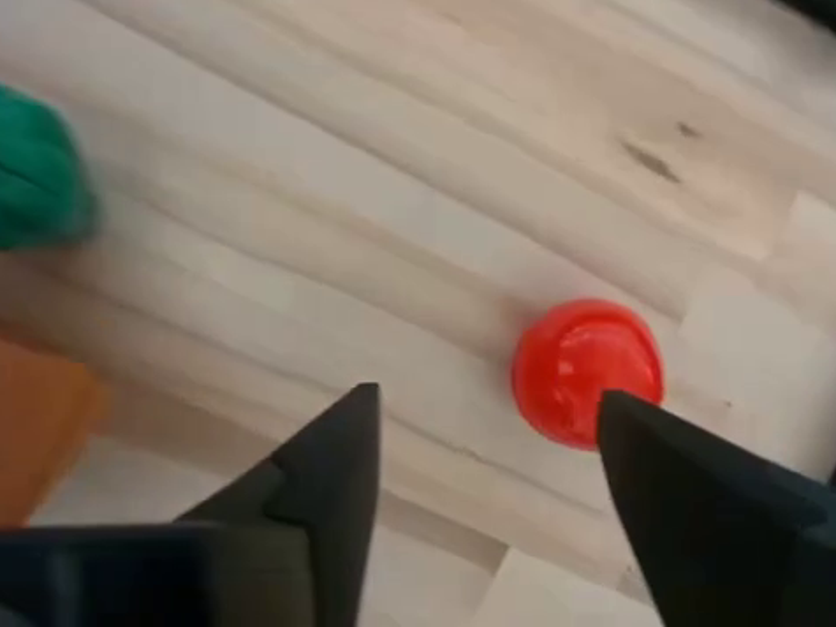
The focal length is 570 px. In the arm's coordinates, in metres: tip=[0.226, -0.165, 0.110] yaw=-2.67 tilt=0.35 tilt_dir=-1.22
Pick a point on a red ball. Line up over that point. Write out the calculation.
Red ball: pixel (585, 347)
Where the gripper would land: (448, 358)
Error right in the image: about 0.046 m
Error up in the image: about 0.006 m
Image right, in the arm's axes = (cos(yaw), sin(yaw)) = (cos(-2.67), sin(-2.67)) = (-0.891, -0.454)
Image up, in the arm's axes = (-sin(yaw), cos(yaw)) = (0.454, -0.891)
Move = error right * image right + error up * image up = 0.046 * (-0.891, -0.454) + 0.006 * (0.454, -0.891) = (-0.038, -0.026) m
New position = tip + move = (0.226, -0.165) + (-0.038, -0.026) = (0.188, -0.191) m
Distance to move = sqrt((-0.038)^2 + (-0.026)^2) = 0.046 m
Already lined up (within 0.02 m)? 0.046 >= 0.02, so no
